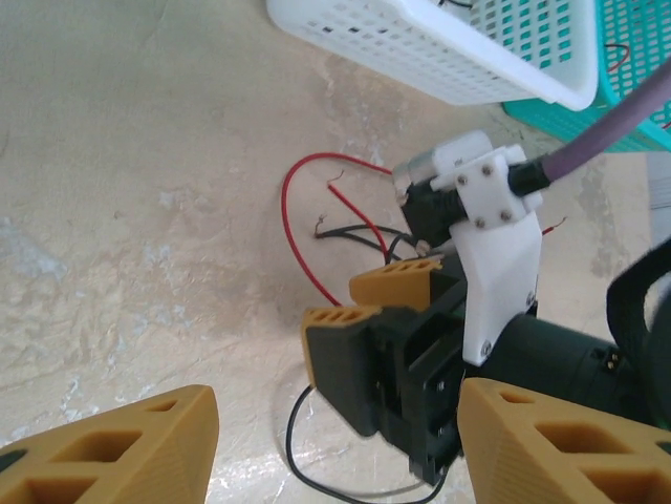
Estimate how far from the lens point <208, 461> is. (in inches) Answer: 3 in
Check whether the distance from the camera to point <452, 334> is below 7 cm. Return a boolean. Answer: false
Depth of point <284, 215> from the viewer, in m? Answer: 0.26 m
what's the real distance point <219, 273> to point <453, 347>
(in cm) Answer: 14 cm
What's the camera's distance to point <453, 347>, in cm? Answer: 15 cm
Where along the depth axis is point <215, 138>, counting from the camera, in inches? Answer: 9 in
